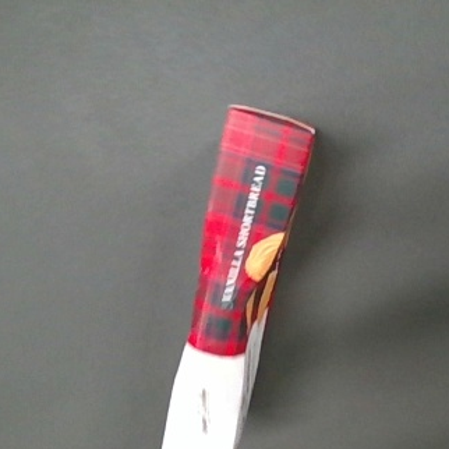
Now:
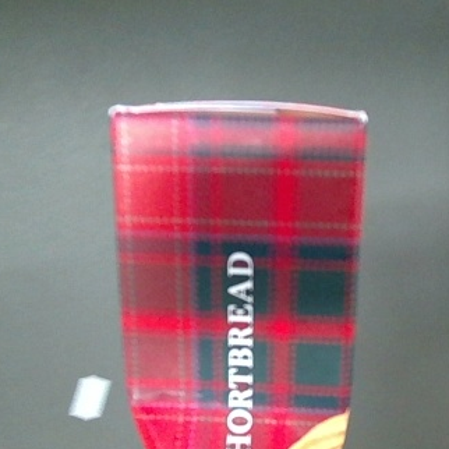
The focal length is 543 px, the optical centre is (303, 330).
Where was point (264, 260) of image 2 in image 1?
moved
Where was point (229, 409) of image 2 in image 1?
moved
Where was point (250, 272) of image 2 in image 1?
moved
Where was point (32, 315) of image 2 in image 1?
[157, 187]
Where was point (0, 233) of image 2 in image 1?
[102, 83]
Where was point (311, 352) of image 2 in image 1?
moved
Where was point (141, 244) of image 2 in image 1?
moved
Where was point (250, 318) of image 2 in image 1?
moved
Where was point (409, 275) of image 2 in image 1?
out of view
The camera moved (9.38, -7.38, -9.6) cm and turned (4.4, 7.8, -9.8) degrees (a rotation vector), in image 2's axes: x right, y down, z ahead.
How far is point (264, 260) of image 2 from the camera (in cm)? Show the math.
Same point in image 1: it moved, so can't triangulate
Depth by eye: about 8.6 cm
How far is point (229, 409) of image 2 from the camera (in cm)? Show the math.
Same point in image 1: it moved, so can't triangulate
Depth by eye: about 9.2 cm
